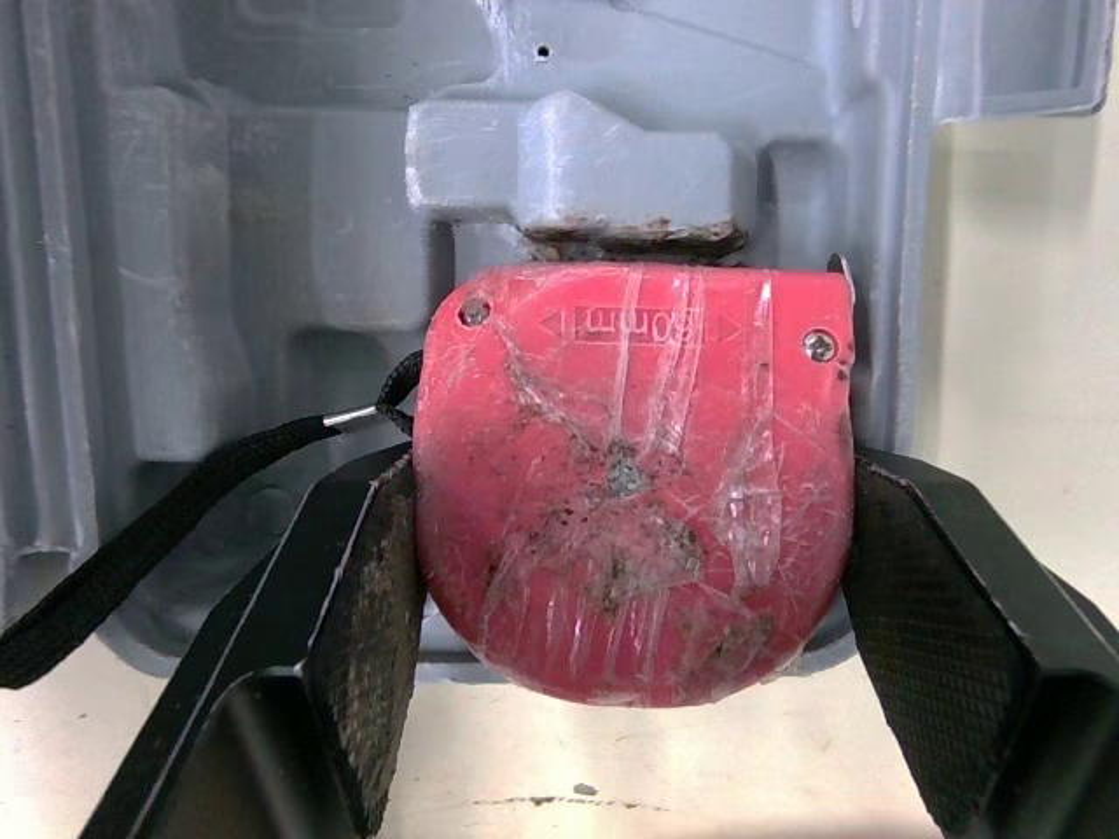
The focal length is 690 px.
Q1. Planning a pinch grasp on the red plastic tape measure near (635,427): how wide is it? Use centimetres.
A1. approximately 5.4 cm

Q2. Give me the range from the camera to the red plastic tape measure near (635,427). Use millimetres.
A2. approximately 84 mm

